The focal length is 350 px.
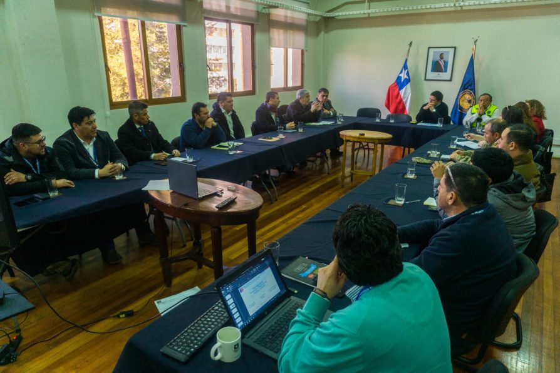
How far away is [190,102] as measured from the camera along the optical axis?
5.83 metres

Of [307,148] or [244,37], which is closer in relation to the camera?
[307,148]

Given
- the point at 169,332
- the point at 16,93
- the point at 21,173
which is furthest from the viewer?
the point at 16,93

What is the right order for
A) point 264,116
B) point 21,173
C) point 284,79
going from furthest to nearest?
point 284,79 > point 264,116 > point 21,173

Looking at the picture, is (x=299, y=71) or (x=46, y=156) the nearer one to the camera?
(x=46, y=156)

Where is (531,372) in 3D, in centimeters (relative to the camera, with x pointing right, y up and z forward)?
(136, -101, 192)

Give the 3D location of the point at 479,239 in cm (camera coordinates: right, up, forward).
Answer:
(76, -20, 134)

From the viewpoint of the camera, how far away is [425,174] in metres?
3.05

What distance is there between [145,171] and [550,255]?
3681 mm

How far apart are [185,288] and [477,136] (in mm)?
3870

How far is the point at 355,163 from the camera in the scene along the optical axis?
593cm

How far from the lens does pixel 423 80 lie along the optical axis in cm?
738

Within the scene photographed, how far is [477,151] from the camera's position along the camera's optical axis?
2029 mm

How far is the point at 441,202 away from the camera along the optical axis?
1.59 meters

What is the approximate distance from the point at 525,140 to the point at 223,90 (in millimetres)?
4983

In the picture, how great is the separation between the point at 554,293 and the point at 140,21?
18.4 ft

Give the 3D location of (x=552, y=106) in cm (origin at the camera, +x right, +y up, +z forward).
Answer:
(480, 142, 625)

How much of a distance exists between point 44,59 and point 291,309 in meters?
4.10

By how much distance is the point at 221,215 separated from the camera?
6.95 feet

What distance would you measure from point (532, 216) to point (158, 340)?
1.96m

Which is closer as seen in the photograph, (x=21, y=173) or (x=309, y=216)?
(x=21, y=173)

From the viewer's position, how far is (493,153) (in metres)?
1.96

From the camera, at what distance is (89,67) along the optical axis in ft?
14.7
